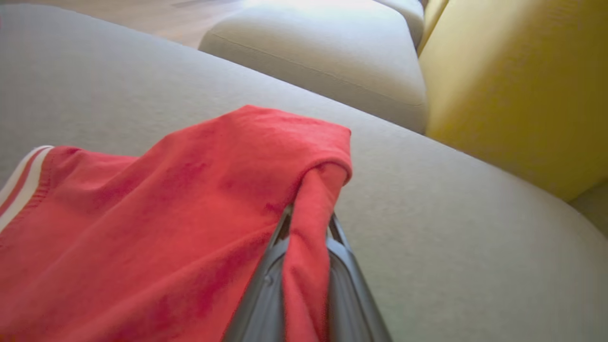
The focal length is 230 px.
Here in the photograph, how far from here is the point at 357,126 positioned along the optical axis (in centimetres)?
29.9

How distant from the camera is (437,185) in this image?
0.26 m

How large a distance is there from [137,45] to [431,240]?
0.41 meters

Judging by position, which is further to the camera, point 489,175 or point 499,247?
point 489,175

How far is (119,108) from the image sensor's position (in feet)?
0.69

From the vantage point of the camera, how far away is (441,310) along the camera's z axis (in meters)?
0.16

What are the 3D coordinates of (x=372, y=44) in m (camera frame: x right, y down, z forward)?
(0.194, -0.365, 0.673)

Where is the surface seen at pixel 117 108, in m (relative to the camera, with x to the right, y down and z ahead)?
(-0.171, -0.059, 0.210)

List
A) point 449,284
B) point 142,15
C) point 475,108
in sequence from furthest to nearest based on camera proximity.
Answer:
point 142,15, point 475,108, point 449,284

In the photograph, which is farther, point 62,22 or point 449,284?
point 62,22

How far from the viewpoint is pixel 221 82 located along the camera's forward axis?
28.6cm

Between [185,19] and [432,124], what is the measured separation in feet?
4.67

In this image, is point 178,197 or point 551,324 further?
point 551,324

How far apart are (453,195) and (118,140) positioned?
12.73 inches

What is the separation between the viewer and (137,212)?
11.7cm

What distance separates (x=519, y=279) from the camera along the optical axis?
200 mm

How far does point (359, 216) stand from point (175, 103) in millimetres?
208

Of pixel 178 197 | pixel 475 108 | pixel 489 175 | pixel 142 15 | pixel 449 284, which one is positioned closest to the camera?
pixel 178 197

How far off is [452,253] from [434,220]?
32 mm

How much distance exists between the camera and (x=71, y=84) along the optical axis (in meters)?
0.22

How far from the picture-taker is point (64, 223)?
11.7 centimetres

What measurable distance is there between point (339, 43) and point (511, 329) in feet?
2.06

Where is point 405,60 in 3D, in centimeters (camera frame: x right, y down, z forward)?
(28.6, -31.5, 66.1)
